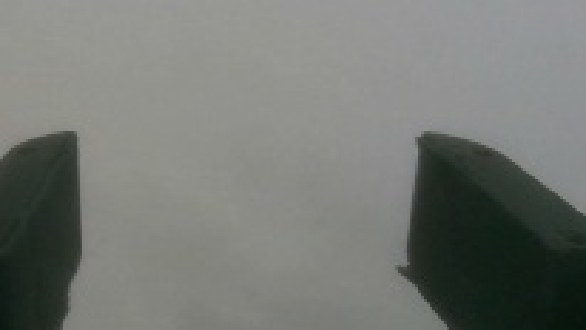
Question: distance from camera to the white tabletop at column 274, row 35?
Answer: 8.8 inches

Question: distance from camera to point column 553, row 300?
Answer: 3.0 inches

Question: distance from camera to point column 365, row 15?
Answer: 9.3 inches

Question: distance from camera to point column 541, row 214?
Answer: 3.2 inches

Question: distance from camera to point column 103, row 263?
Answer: 6.3 inches

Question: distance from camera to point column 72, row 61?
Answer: 8.2 inches

